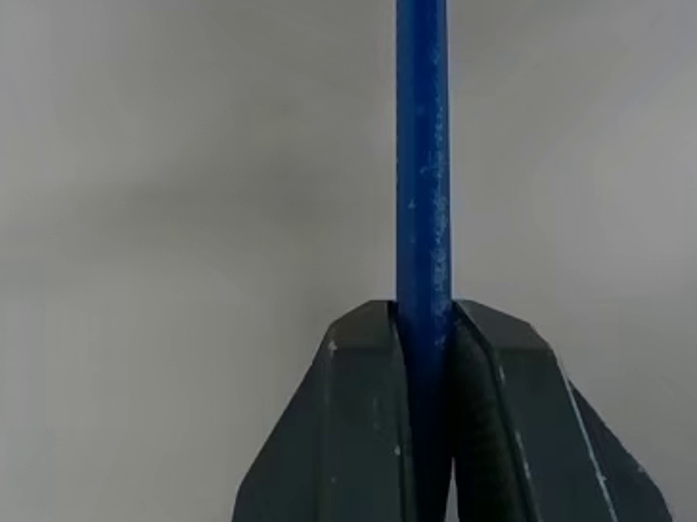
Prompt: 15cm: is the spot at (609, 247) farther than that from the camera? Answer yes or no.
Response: No.

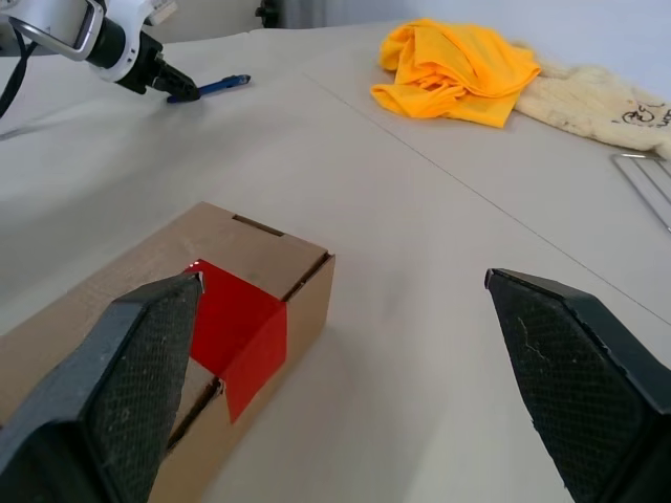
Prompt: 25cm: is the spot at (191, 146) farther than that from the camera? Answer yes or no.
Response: Yes.

